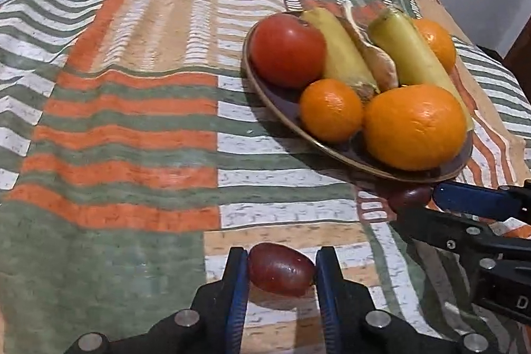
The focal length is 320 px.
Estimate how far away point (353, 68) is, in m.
0.201
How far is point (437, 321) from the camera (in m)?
0.143
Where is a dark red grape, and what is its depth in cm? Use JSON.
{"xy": [280, 269], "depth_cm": 11.0}
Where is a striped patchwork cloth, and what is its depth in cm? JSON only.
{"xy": [99, 125], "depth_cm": 16.7}
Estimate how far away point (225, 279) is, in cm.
9.8
